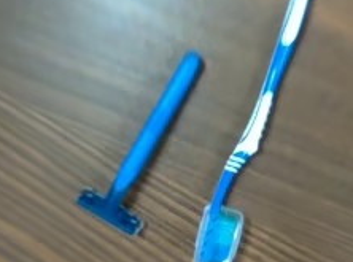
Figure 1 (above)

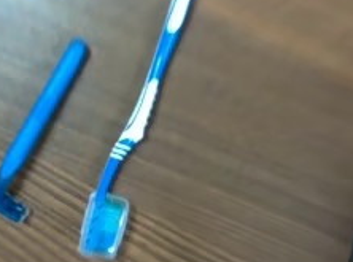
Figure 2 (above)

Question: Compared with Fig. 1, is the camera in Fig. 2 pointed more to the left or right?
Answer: right

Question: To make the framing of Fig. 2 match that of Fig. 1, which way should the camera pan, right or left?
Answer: left

